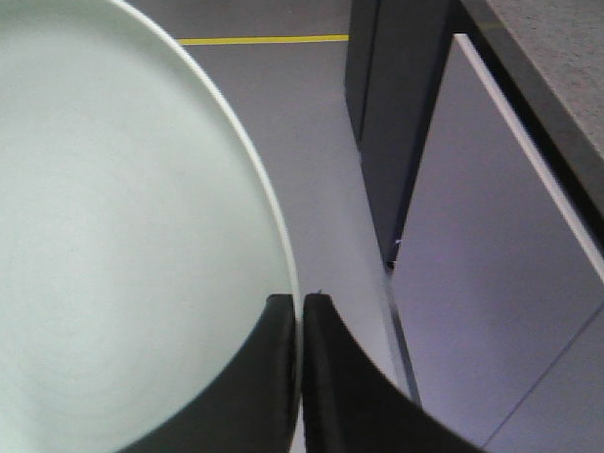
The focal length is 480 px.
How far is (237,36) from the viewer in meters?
2.15

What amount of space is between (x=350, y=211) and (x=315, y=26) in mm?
1184

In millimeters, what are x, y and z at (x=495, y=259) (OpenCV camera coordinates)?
(234, 40, 589)

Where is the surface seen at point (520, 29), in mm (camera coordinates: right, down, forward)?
(241, -218, 527)

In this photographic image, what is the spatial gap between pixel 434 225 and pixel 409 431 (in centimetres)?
76.6

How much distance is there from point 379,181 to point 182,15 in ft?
5.21

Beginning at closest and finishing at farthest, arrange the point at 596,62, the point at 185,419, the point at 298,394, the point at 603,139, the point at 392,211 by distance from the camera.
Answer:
the point at 185,419 → the point at 298,394 → the point at 603,139 → the point at 596,62 → the point at 392,211

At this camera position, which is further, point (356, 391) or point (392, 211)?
point (392, 211)

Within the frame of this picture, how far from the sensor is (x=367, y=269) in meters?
1.29

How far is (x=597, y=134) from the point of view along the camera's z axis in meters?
0.41

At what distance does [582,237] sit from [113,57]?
0.41 metres

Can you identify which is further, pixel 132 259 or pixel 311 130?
pixel 311 130

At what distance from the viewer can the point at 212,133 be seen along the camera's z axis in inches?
5.37

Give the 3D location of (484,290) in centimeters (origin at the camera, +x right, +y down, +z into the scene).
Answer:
(23.4, 8.1, 62.7)

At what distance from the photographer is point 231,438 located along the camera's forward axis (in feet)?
0.20

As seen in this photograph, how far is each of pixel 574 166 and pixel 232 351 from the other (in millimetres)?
393

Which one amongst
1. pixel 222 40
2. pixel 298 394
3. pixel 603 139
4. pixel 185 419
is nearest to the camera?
pixel 185 419

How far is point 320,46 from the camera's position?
2.06 metres

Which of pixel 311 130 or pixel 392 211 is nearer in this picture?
pixel 392 211

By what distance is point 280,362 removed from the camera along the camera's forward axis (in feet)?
0.28

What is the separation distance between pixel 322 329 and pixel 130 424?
0.09 m

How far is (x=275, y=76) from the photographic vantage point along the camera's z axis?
1.92m

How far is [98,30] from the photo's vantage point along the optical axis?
0.462 feet
